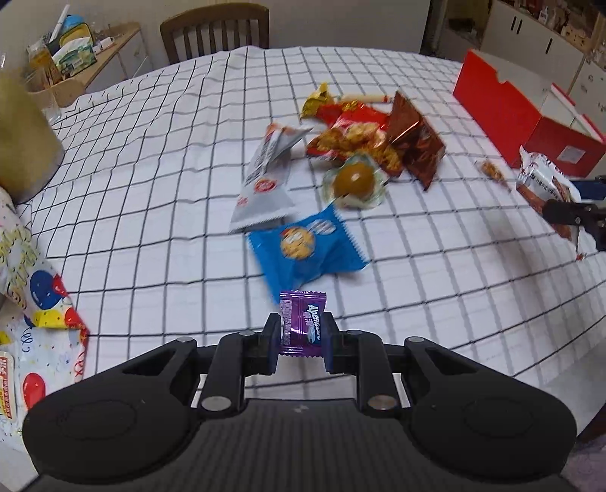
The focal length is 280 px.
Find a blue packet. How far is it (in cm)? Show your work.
Location: (295, 253)
Opposite edges: (261, 269), (348, 233)
Size in pixels = sqrt((348 - 261)**2 + (269 - 233)**2) = 94 px
Real size ~ 7.6 cm
Depth = focal length * real size / size in pixels = 280 * 7.6 / 94 = 22.6 cm
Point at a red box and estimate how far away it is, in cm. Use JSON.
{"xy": [518, 108], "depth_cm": 27.7}
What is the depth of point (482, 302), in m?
0.234
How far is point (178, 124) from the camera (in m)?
0.363
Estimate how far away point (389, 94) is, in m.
0.409
